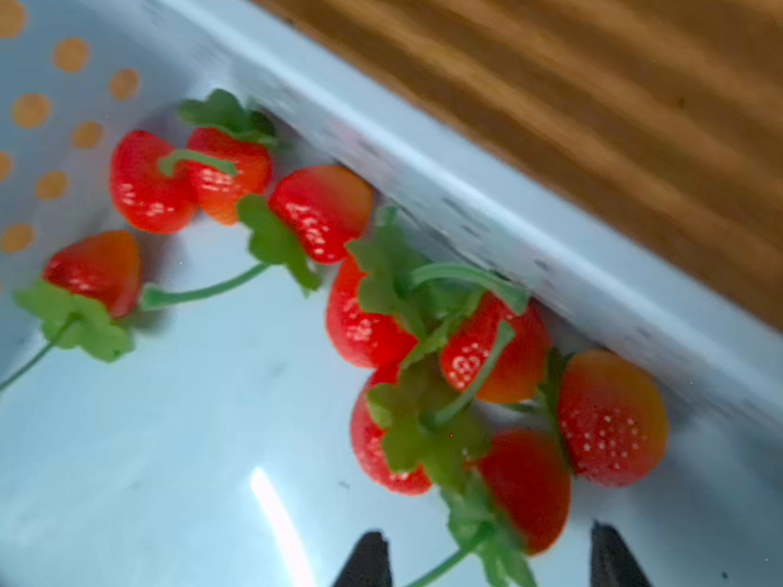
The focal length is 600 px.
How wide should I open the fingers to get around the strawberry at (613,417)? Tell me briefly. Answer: Somewhere near 2.3 cm.
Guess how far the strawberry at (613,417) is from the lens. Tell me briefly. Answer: Estimated at 12.4 cm.
